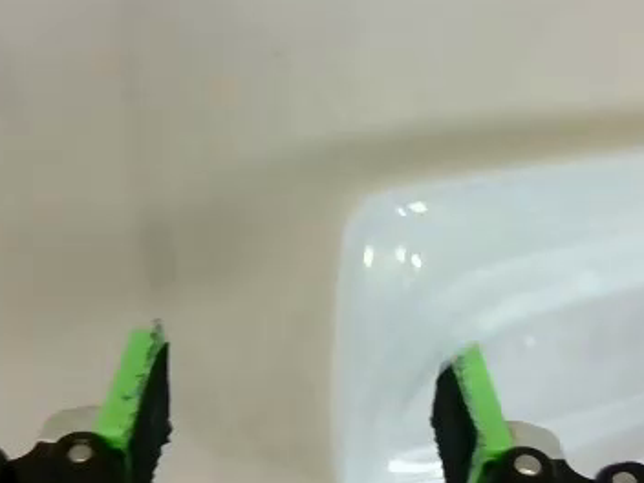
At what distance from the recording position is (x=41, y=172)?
0.203 metres

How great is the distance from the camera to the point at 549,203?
0.256m

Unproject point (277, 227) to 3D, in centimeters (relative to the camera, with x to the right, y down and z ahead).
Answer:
(-1.6, -0.5, 23.3)

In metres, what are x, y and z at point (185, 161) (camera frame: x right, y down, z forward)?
(-0.045, -0.026, 0.214)

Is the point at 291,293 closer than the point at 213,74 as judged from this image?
No

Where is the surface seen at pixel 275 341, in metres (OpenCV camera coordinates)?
(-0.018, 0.039, 0.256)

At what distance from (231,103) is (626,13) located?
0.511 feet

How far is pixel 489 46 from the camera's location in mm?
222

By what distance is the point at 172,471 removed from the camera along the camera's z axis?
277 mm

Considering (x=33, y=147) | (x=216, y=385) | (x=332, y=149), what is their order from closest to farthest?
(x=33, y=147) → (x=332, y=149) → (x=216, y=385)

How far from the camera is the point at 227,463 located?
0.283 meters

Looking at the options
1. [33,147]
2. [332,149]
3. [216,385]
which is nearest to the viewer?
[33,147]

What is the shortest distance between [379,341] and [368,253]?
0.130 feet

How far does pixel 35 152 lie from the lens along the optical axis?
0.199 meters

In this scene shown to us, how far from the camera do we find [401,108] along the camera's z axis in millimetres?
224

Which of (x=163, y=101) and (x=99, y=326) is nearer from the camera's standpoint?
(x=163, y=101)

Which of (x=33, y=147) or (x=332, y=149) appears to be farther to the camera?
(x=332, y=149)

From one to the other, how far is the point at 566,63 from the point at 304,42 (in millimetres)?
101

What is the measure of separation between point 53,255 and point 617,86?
223 millimetres

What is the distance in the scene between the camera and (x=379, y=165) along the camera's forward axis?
0.762 feet

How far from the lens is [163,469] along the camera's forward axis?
0.276 m

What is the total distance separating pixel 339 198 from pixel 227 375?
0.085 metres

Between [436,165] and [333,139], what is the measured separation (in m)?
0.041
